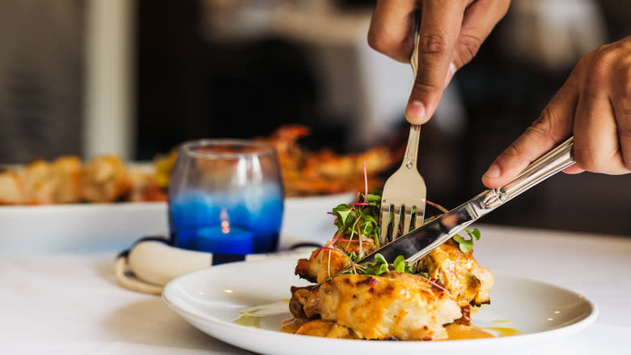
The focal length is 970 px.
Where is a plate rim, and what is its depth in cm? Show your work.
Position in the image: (429, 345)
Endpoints: (161, 297), (591, 322)
Size in the image = √((591 − 161)² + (322 − 297)²) = 431 px
Actual size ≈ 24.9 cm
Distance = focal length × actual size / size in the image = 970 × 24.9 / 431 = 56.0 cm
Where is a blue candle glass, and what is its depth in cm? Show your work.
Position in the image: (226, 197)
Endpoints: (207, 139), (244, 254)
Size in the image = √((244 − 207)² + (254 − 139)²) = 121 px
Actual size ≈ 9.8 cm
Distance = focal length × actual size / size in the image = 970 × 9.8 / 121 = 78.6 cm
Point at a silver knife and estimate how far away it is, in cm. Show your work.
Position in the image: (473, 208)
Endpoints: (340, 271), (572, 153)
Size in the image = √((572 − 340)² + (271 − 153)²) = 260 px
Actual size ≈ 16.3 cm
Distance = focal length × actual size / size in the image = 970 × 16.3 / 260 = 60.8 cm
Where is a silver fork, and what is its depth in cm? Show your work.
Position in the image: (404, 184)
Endpoints: (394, 239), (417, 20)
Size in the image = √((417 − 394)² + (239 − 20)²) = 220 px
Actual size ≈ 14.3 cm
Distance = focal length × actual size / size in the image = 970 × 14.3 / 220 = 63.0 cm
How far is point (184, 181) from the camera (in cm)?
78.8
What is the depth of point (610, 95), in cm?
61.6
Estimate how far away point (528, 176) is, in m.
0.616
